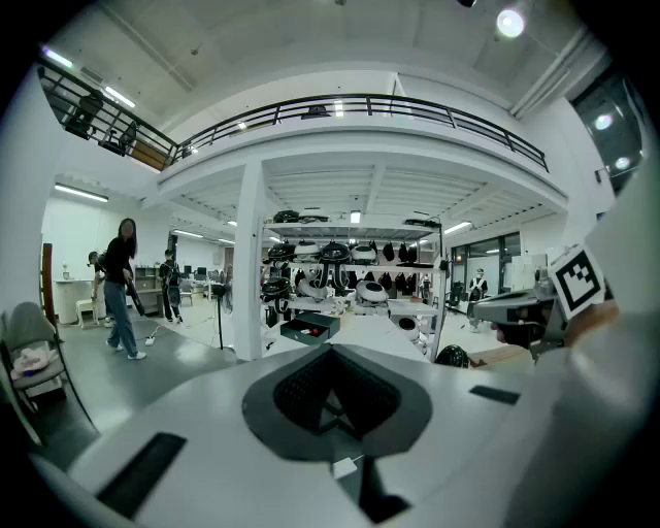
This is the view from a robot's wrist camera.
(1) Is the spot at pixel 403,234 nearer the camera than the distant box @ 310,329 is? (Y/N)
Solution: N
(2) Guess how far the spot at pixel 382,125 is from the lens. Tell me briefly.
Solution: Approximately 1.31 meters.
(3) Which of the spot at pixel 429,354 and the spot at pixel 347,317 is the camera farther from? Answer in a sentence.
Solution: It would be the spot at pixel 429,354.
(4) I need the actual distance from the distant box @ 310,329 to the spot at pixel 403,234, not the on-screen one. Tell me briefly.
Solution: 1.53 meters or so.
